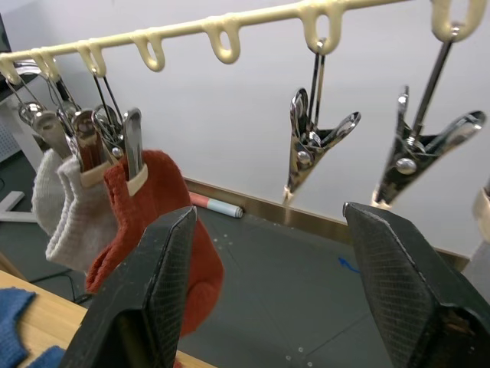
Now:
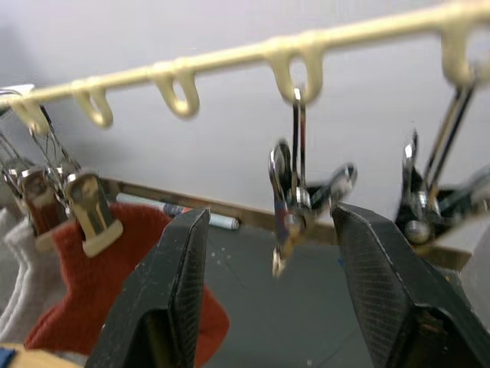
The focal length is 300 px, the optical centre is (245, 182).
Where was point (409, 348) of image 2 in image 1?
on the gripper
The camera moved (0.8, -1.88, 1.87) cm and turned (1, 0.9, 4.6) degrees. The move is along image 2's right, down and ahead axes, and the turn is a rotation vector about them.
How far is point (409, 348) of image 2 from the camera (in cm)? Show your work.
Match in image 1: it moves with the camera, so can't triangulate
Estimated depth ≈ 6.3 cm
